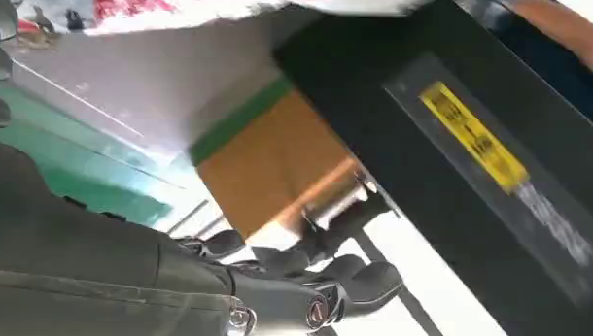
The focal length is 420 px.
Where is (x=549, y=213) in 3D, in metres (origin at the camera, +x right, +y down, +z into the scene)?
(0.175, 0.031, 0.291)

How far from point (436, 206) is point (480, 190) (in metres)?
0.033

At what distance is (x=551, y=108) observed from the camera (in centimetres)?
30.5

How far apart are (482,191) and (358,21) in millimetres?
174

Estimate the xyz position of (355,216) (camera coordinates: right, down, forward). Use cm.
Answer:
(7.3, 6.0, 53.0)

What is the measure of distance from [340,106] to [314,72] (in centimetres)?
4.0

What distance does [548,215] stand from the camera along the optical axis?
0.292m

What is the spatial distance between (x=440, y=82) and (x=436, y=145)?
0.169 ft

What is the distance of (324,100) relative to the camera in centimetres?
35.3

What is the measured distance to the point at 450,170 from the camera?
31.5cm

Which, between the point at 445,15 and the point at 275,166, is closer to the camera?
the point at 445,15

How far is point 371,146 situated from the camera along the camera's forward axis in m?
0.334

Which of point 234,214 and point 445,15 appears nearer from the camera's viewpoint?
point 445,15

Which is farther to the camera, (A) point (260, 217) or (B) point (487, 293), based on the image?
(A) point (260, 217)

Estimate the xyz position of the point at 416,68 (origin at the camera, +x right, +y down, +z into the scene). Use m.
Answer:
(0.097, -0.081, 0.337)

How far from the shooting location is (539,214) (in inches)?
11.53

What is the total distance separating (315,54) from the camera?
364 millimetres

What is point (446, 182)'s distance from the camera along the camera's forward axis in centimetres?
31.4

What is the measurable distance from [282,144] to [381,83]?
0.632ft

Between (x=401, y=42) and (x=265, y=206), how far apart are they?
24.8cm

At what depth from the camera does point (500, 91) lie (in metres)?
0.316
